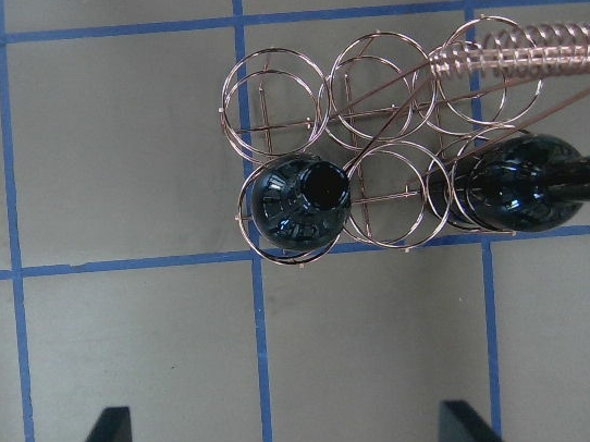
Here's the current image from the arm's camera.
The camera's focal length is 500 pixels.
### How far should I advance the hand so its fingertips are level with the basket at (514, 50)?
1.7 inches

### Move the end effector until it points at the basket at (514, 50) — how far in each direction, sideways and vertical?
right by 3.6 inches, then up by 4.9 inches

